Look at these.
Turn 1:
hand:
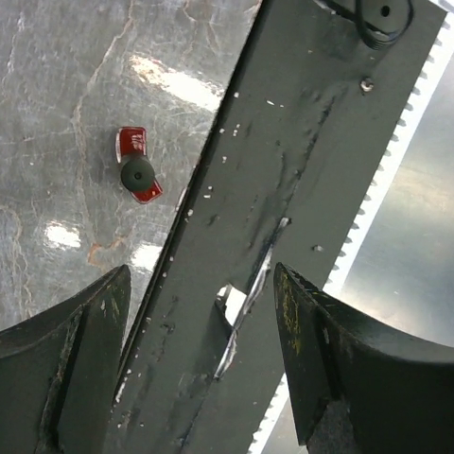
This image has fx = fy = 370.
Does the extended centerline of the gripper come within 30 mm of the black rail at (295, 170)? nope
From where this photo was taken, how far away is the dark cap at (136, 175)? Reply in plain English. Approximately 156 mm.
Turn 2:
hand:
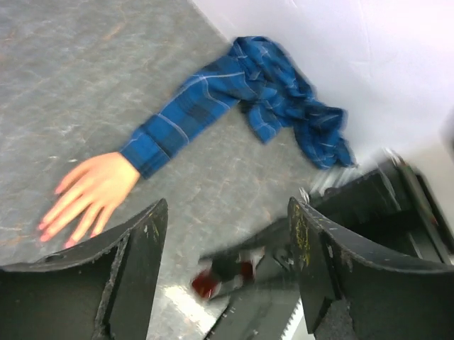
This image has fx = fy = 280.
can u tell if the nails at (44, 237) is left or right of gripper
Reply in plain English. Left for the nails at (44, 237).
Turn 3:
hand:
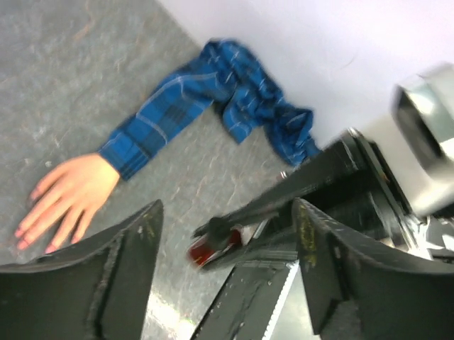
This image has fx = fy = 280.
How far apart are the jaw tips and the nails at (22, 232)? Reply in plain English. The fingertips are 358 mm from the nails at (22, 232).
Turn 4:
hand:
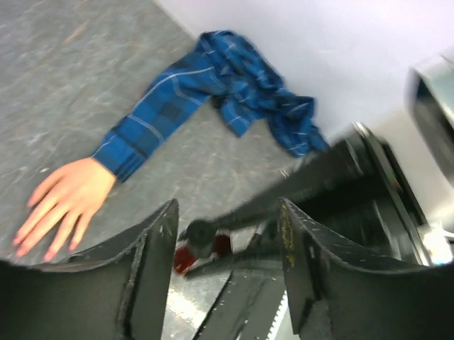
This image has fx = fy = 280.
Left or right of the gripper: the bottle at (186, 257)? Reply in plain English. Left, I think.
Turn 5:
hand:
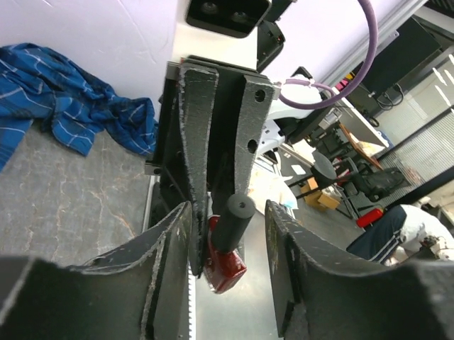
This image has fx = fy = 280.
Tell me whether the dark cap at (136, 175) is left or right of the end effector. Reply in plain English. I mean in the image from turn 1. For the dark cap at (136, 175), it's left.
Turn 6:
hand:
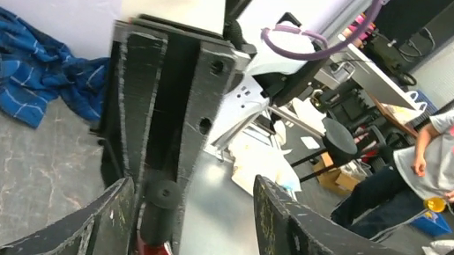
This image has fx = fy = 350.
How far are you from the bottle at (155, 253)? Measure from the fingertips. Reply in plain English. The fingertips are 42 mm from the bottle at (155, 253).
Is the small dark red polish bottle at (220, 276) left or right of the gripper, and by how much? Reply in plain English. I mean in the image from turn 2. It's 5 mm to the left.
